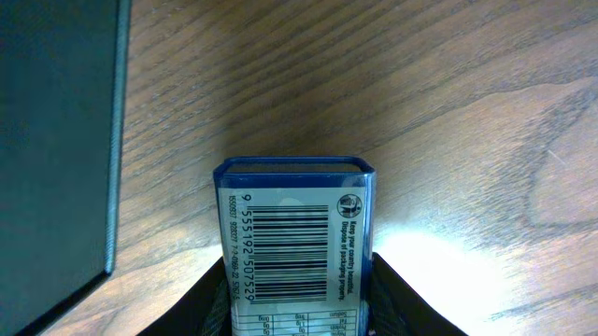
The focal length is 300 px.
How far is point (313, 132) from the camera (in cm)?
10.8
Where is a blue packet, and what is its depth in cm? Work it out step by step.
Position in the image: (294, 175)
Edge pixels: (221, 245), (371, 245)
Span in pixels = 371 − 221 = 150 px
Real span ≈ 3.6 cm
Distance = focal length × real span ÷ span in pixels = 300 × 3.6 ÷ 150 = 7.2 cm
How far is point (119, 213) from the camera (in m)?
0.12
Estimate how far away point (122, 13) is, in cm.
10.5
